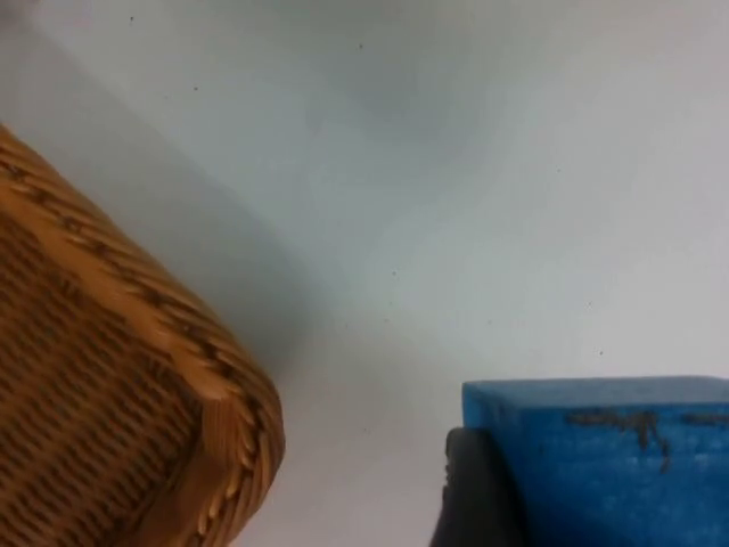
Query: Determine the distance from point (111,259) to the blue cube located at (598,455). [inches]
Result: ~7.1in
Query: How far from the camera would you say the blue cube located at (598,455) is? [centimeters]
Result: ~9.4cm
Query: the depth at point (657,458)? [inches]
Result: ~3.7in
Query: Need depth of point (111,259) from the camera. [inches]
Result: ~9.0in
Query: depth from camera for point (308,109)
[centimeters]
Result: ~29.6cm
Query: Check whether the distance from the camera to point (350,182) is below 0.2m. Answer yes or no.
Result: no
